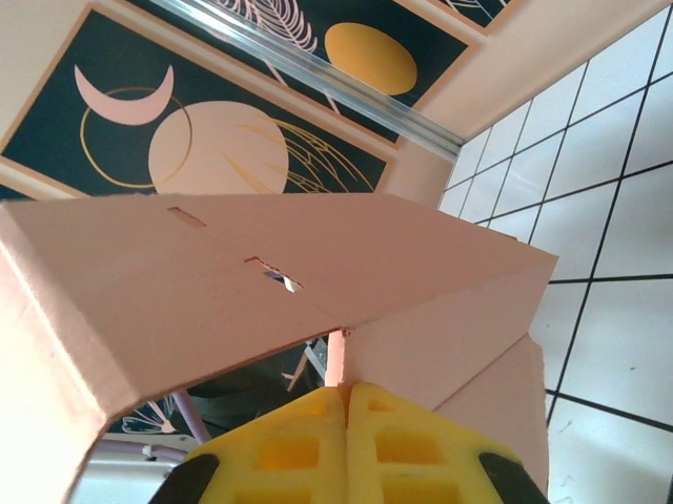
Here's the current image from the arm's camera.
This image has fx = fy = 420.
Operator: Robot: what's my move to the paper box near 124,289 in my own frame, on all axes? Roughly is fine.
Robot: left: 4 cm, then up: 3 cm, then forward: 0 cm
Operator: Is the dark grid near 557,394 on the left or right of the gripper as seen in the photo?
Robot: right
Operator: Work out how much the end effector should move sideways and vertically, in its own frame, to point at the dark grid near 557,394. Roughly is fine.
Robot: right: 18 cm, then down: 17 cm
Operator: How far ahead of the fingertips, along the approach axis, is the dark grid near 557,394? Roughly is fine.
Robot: about 18 cm
